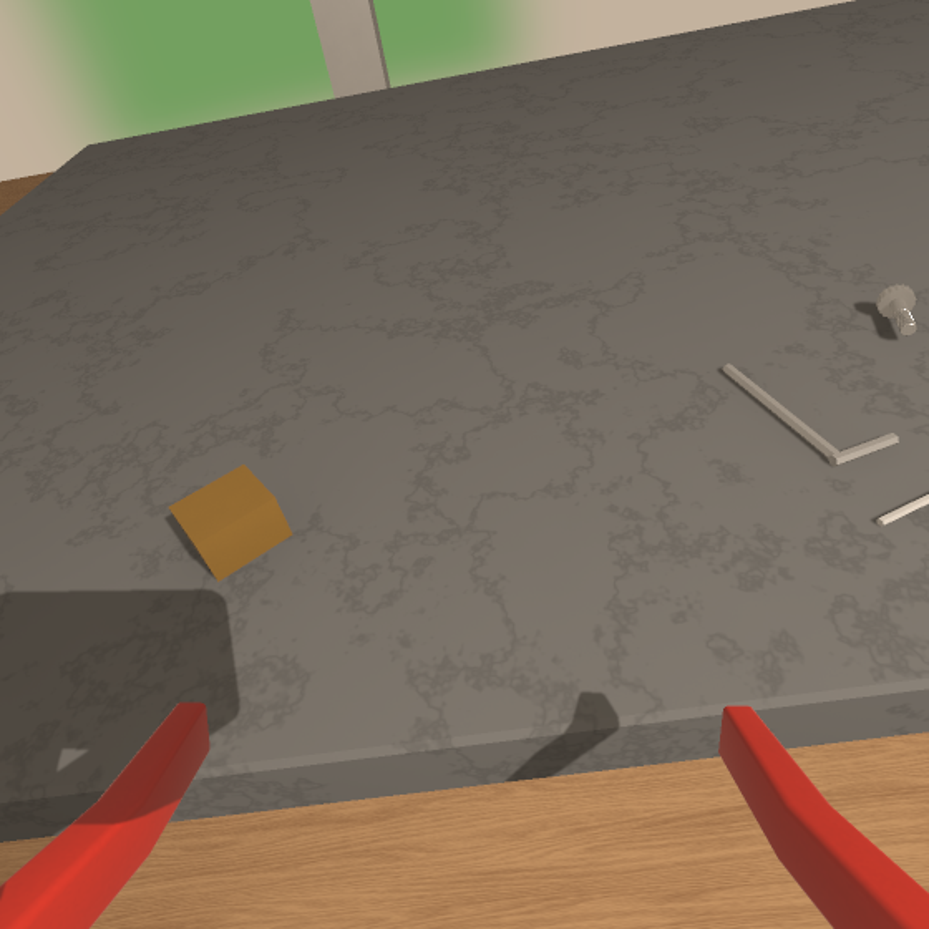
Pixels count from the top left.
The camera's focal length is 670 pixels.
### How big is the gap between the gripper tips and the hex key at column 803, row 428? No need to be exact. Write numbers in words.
Eighteen centimetres.

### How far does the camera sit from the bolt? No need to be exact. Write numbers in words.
Twenty-nine centimetres.

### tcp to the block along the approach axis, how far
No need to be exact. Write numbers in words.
Ten centimetres.

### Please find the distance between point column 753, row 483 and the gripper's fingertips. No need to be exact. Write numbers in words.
Fifteen centimetres.

